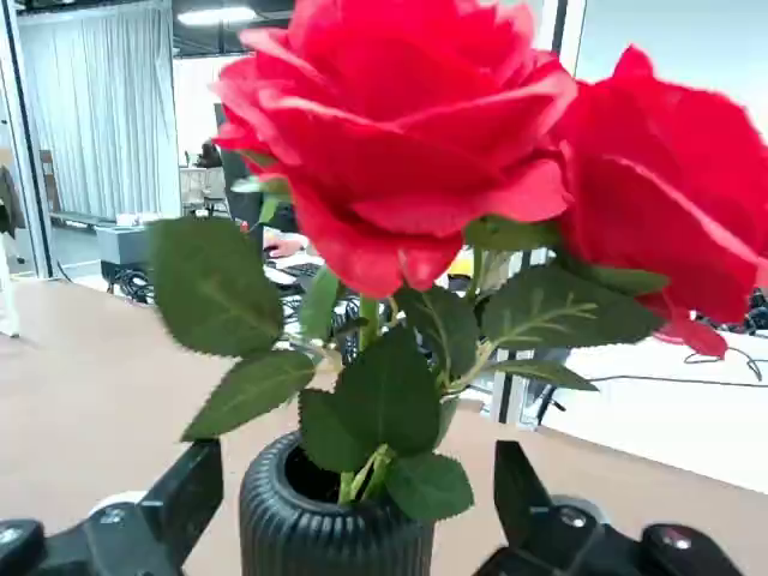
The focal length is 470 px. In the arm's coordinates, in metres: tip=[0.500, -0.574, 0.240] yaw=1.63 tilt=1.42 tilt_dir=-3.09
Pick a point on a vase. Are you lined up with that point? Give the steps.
Vase: at (325, 533)
Where the gripper would land if it went straight down: (355, 559)
Offset right in the image ≈ -0.012 m
Offset up in the image ≈ 0.009 m
Image right, in the arm's axes = (cos(yaw), sin(yaw)) = (cos(1.63), sin(1.63)) = (-0.059, 0.998)
Image up, in the arm's axes = (-sin(yaw), cos(yaw)) = (-0.998, -0.059)
Move = offset right × image right + offset up × image up = -0.012 × (-0.059, 0.998) + 0.009 × (-0.998, -0.059) = (-0.008, -0.013) m
New position = tip + move = (0.500, -0.574) + (-0.008, -0.013) = (0.492, -0.587) m
Distance to move = √((-0.008)² + (-0.013)²) = 0.015 m
Lined up (within 0.02 m)? 0.015 < 0.02, so yes
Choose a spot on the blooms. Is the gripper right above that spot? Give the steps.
Blooms: at (408, 157)
Where the gripper would land if it went straight down: (355, 559)
Offset right in the image ≈ 0.009 m
Offset up in the image ≈ -0.022 m (measured in the arm's xy plane; from this camera angle, the point appears above the landing spot)
Image right, in the arm's axes = (cos(yaw), sin(yaw)) = (cos(1.63), sin(1.63)) = (-0.059, 0.998)
Image up, in the arm's axes = (-sin(yaw), cos(yaw)) = (-0.998, -0.059)
Move = offset right × image right + offset up × image up = 0.009 × (-0.059, 0.998) + (-0.022) × (-0.998, -0.059) = (0.021, 0.010) m
New position = tip + move = (0.500, -0.574) + (0.021, 0.010) = (0.521, -0.564) m
Distance to move = √(0.021² + 0.010²) = 0.023 m
Lined up (within 0.02 m)? 0.023 ≥ 0.02, so no
